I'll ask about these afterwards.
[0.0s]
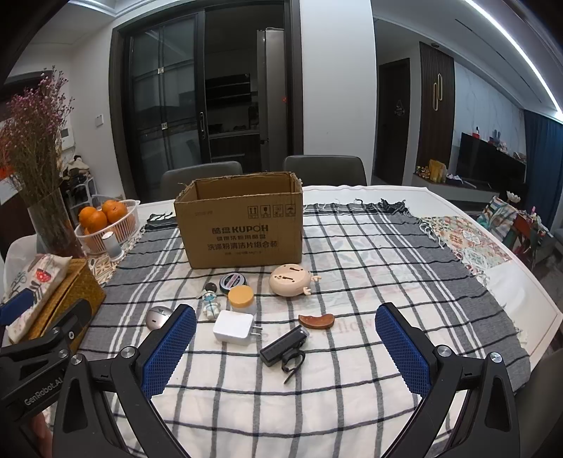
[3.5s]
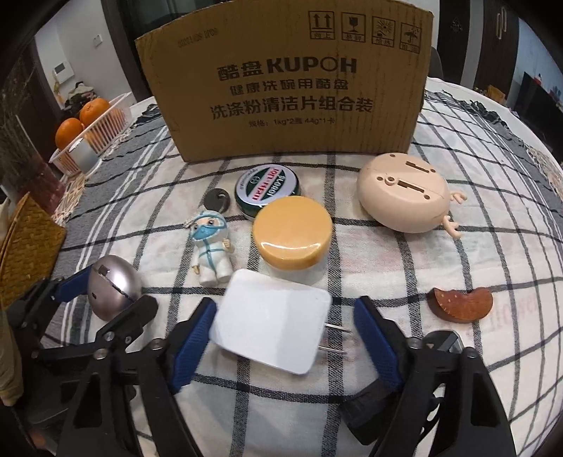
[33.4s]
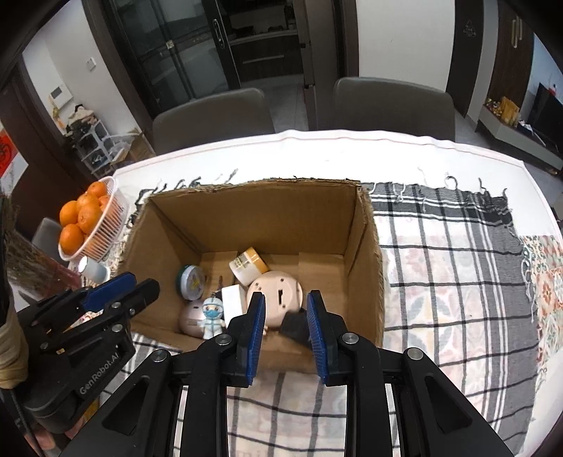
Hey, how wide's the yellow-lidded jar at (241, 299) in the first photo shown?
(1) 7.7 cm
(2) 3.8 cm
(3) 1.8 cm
(2) 3.8 cm
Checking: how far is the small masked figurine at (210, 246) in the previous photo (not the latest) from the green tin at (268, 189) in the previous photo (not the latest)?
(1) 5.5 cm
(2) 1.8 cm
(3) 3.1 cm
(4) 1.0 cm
(1) 5.5 cm
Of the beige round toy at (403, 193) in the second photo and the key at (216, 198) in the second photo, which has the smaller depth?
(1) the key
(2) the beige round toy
(2) the beige round toy
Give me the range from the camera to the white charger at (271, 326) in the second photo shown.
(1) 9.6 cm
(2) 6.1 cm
(1) 9.6 cm
